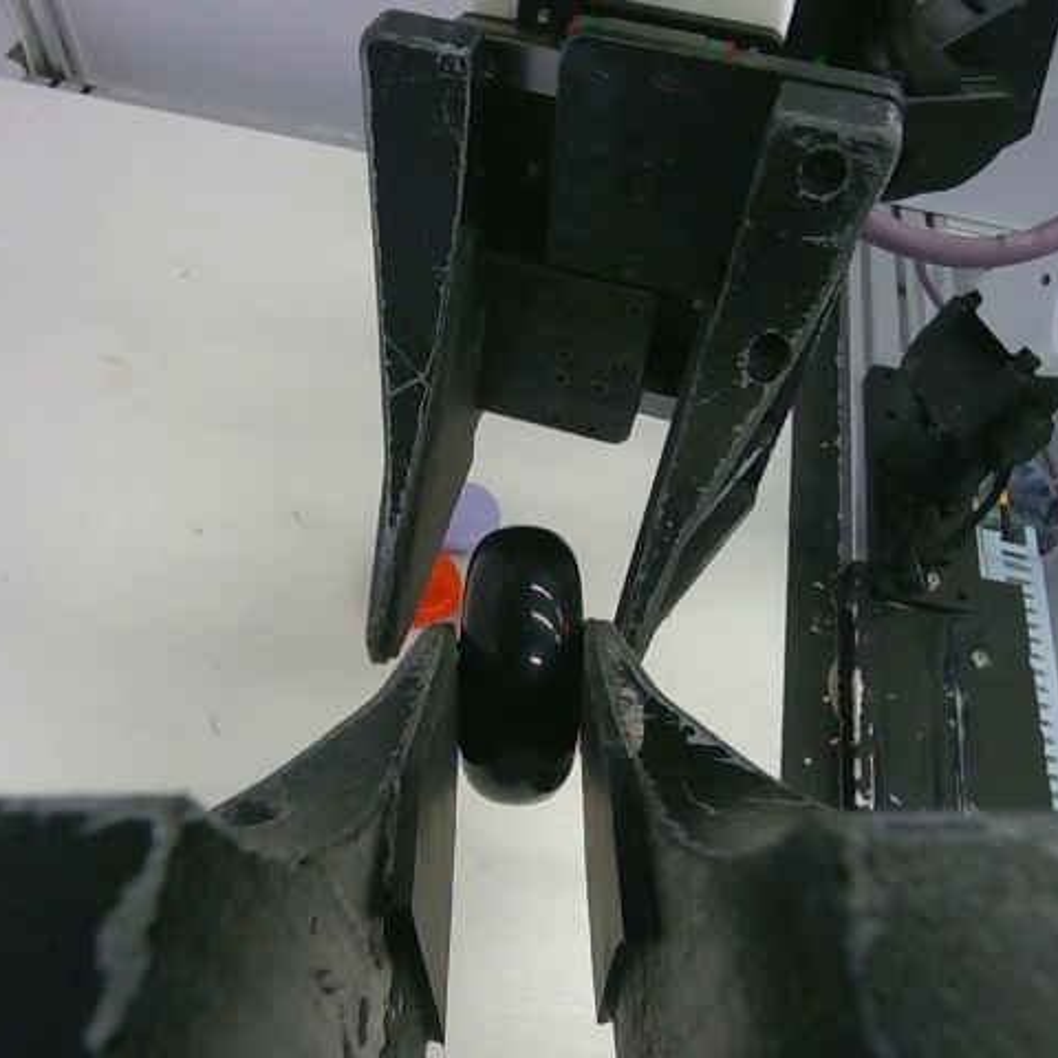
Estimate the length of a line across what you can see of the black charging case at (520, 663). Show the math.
True size ≈ 4.5 cm
Edges: (516, 803), (524, 528)
Size in the image = √((524 - 516)² + (803 - 528)²) = 275 px
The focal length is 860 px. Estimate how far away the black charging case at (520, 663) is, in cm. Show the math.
Distance = focal length × true size / size in the image = 860 × 4.5 / 275 = 14.1 cm
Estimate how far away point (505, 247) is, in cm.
18.9
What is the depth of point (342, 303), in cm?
63.2
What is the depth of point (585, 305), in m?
0.192
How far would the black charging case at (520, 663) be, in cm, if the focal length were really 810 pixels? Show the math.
Distance = focal length × true size / size in the image = 810 × 4.5 / 275 = 13.3 cm
